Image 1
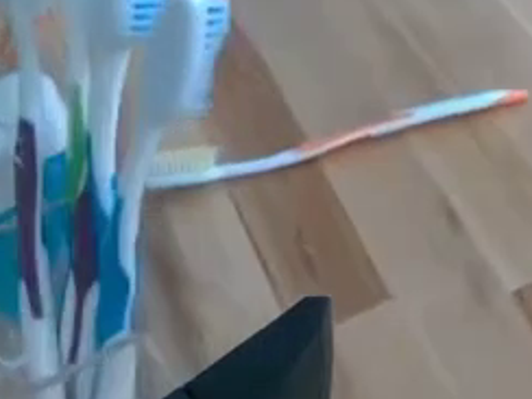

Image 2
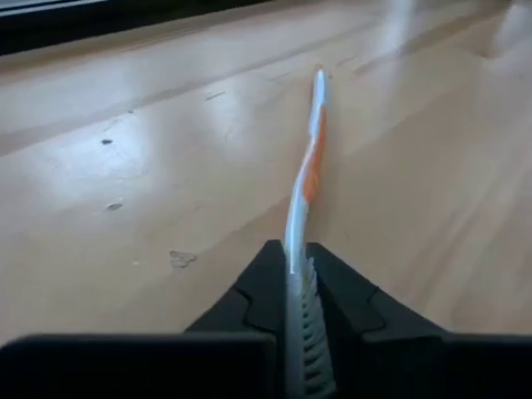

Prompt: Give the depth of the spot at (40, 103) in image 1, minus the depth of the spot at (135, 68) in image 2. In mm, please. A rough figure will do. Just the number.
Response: -60

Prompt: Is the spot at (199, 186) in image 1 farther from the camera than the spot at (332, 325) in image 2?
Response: Yes.

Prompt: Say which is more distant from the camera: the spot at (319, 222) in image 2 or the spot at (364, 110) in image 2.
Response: spot at (364, 110) in image 2

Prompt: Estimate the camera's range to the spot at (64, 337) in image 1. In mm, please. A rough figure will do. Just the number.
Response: 221

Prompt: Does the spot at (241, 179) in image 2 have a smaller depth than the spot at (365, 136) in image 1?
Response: Yes.

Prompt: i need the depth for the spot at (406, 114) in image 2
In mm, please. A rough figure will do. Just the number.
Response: 262

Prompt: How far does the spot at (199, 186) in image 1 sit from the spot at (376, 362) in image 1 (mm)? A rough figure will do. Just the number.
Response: 117

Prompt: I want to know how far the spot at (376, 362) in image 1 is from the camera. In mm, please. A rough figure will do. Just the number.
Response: 270

